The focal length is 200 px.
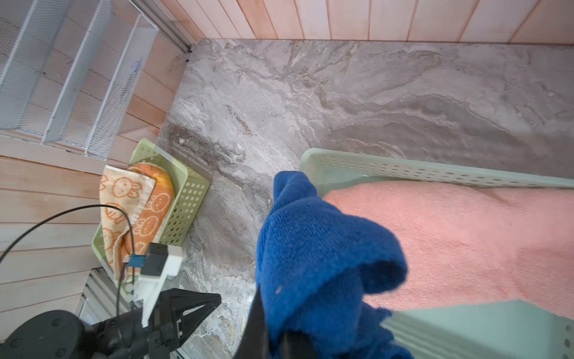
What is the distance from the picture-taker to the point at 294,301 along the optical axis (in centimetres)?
6.5

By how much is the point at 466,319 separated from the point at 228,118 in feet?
1.801

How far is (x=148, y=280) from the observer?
0.257 meters

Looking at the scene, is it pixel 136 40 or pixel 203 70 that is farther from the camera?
pixel 203 70

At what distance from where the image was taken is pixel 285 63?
1.551ft

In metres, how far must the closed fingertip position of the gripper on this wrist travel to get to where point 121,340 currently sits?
0.283

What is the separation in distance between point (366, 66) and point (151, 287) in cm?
49.6

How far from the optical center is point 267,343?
0.062 metres

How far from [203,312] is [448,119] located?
0.483 m

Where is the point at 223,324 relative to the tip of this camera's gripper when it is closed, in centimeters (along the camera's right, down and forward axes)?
(-10.1, 23.4, 31.8)

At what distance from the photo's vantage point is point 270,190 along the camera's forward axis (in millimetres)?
426

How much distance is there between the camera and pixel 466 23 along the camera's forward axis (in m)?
0.314

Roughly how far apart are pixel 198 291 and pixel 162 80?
597mm

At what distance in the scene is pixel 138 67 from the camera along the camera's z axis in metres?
0.479

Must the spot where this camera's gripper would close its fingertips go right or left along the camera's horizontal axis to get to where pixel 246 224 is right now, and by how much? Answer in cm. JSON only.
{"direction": "left", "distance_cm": 5.9}

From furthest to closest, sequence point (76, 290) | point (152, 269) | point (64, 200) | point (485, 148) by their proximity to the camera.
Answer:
1. point (76, 290)
2. point (64, 200)
3. point (485, 148)
4. point (152, 269)

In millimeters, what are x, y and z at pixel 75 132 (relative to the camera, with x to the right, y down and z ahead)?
(-473, -99, 479)

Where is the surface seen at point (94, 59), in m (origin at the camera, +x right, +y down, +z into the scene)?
(-0.419, -0.255, 0.470)

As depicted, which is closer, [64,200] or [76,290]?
[64,200]

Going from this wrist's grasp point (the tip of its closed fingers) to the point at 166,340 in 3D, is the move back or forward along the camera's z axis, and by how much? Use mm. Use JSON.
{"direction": "forward", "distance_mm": 164}

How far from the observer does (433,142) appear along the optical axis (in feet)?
1.055

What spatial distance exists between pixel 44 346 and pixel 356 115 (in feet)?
1.609

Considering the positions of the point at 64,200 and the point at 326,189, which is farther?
the point at 64,200

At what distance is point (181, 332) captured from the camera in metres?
0.294

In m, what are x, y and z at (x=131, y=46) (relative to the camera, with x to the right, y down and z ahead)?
(-0.324, -0.276, 0.457)

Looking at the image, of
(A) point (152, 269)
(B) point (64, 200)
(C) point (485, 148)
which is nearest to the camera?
(A) point (152, 269)

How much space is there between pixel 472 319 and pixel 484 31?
397 mm
